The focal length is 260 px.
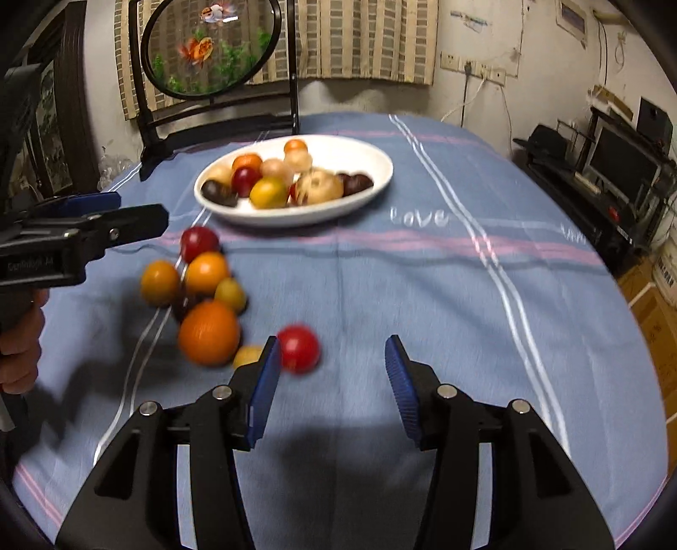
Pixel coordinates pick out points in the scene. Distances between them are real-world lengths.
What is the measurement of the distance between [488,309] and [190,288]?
0.241 metres

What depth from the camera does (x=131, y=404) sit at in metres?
0.130

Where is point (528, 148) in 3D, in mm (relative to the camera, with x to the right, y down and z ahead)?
(867, -572, 818)

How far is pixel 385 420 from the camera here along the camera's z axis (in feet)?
0.438

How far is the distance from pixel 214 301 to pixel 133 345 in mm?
95

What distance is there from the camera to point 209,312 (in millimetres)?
154

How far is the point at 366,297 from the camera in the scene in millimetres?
197

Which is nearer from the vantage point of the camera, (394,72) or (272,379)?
(272,379)

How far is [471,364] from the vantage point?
154 mm

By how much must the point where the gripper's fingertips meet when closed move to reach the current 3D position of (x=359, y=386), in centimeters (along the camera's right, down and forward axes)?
(1.4, 3.1, 2.0)

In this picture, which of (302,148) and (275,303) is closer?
(275,303)

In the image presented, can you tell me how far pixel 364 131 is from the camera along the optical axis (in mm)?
467

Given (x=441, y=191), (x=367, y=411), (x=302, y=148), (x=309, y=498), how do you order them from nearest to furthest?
(x=309, y=498)
(x=367, y=411)
(x=441, y=191)
(x=302, y=148)

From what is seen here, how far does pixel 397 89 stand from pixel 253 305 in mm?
1121

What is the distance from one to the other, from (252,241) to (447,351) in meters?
0.200

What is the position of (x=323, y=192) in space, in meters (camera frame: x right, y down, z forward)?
(-0.011, -0.076, 0.227)

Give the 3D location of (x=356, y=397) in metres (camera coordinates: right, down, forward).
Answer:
(0.013, 0.073, 0.144)

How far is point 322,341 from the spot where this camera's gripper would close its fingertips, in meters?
0.047

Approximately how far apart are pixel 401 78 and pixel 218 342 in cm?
106.7

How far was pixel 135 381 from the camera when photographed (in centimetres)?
14.3

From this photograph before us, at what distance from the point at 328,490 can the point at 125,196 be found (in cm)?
54.2

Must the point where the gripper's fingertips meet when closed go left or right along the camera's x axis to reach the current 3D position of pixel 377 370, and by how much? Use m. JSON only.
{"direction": "right", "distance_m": 0.026}

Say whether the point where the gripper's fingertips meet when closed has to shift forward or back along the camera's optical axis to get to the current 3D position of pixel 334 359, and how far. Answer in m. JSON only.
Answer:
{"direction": "forward", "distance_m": 0.034}

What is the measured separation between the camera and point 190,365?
159 millimetres

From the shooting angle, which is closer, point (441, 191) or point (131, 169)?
point (441, 191)

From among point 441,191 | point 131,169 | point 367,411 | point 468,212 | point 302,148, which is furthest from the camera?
point 131,169

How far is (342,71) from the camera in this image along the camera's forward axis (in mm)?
778
